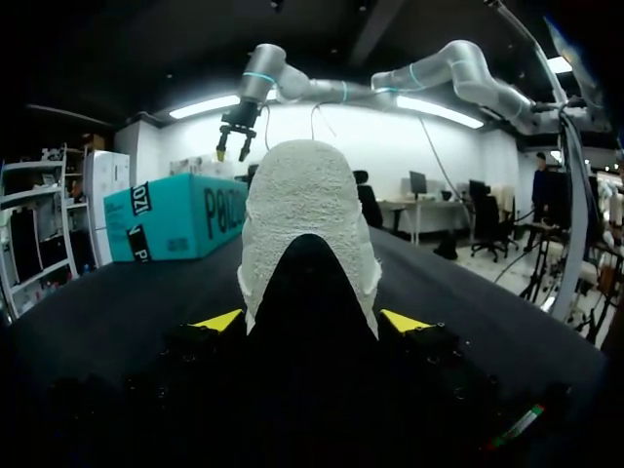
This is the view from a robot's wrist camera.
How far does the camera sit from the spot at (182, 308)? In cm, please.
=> 16.8cm
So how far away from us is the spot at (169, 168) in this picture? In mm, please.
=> 2899mm
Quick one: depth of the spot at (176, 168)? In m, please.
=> 2.900m
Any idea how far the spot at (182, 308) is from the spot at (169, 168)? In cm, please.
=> 391.7cm
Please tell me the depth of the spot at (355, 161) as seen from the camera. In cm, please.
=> 313.5cm
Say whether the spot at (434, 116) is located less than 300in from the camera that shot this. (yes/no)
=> yes
